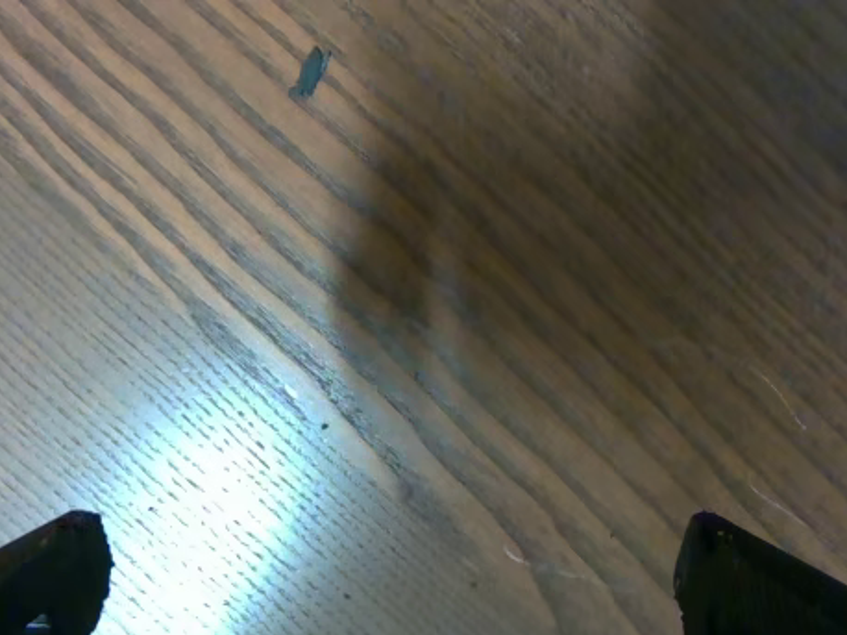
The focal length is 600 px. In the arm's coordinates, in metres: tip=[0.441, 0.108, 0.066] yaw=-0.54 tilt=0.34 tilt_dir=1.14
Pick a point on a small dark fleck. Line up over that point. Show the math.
Small dark fleck: pixel (317, 58)
Spot straight below the gripper: (388, 417)
Offset right in the image ~ -0.021 m
Offset up in the image ~ 0.101 m
Image right, in the arm's axes = (cos(yaw), sin(yaw)) = (cos(-0.54), sin(-0.54)) = (0.858, -0.514)
Image up, in the arm's axes = (-sin(yaw), cos(yaw)) = (0.514, 0.858)
Move = offset right * image right + offset up * image up = -0.021 * (0.858, -0.514) + 0.101 * (0.514, 0.858) = (0.034, 0.097) m
New position = tip + move = (0.441, 0.108) + (0.034, 0.097) = (0.475, 0.205) m
Distance to move = sqrt(0.034**2 + 0.097**2) = 0.103 m
Lined up already (within 0.02 m)? 0.103 >= 0.02, so no
